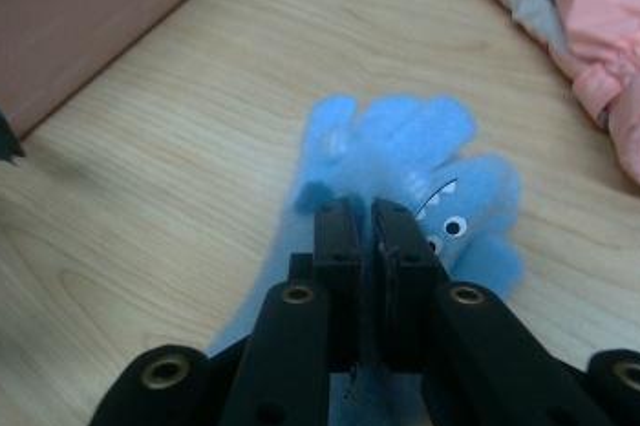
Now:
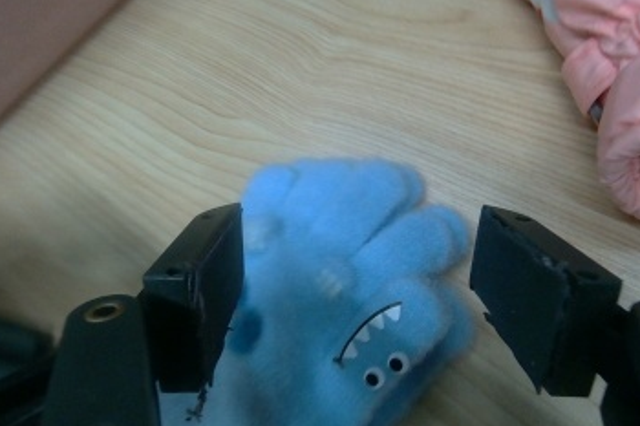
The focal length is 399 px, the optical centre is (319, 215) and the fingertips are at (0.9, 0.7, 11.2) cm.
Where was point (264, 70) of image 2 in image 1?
[317, 81]
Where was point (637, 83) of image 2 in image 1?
out of view
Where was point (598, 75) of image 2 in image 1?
[606, 88]
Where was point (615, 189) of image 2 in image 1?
[634, 163]
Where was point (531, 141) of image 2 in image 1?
[551, 139]
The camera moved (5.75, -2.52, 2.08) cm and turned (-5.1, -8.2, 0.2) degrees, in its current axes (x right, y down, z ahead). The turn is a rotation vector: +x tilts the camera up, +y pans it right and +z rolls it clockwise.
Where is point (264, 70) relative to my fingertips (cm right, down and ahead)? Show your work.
Same point in image 1: (317, 81)
Lens distortion: small
Without the rotation = (317, 81) rotated by (5.1, 8.2, -0.2) degrees = (375, 38)
Shift in x = 375 - 264 = 111 px
Pixels from centre = 375 - 319 = 56 px
Depth = (focal length * move right - pixels from centre * move ahead) / shift = (399 * 5.75 - 56 * 2.08) / 111 = (2294.25 - 116.48) / 111 = 2177.77 / 111 = 19.6 cm
Right of the camera = (x - centre x) * depth / focal length = (264 - 319) * 19.6 / 399 = -2.7 cm
Down from the camera = (y - centre y) * depth / focal length = (70 - 215) * 19.6 / 399 = -7.1 cm
From the fingertips = (right, down, depth) - fingertips = (-2.7, -7.1, 19.6) - (0.9, 0.7, 11.2) = (-3.6, -7.8, 8.4) cm
Between the fingers? no
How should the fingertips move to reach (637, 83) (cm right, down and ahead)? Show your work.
Same point in image 1: out of view, so can't triangulate
Depth: about 10.0 cm
Right of the camera: about 8.1 cm
Down from the camera: about -3.4 cm
From the fingertips = (right, down, depth) - fingertips = (8.1, -3.4, 10.0) - (0.9, 0.7, 11.2) = (7.2, -4.1, -1.2) cm
Between the fingers? no
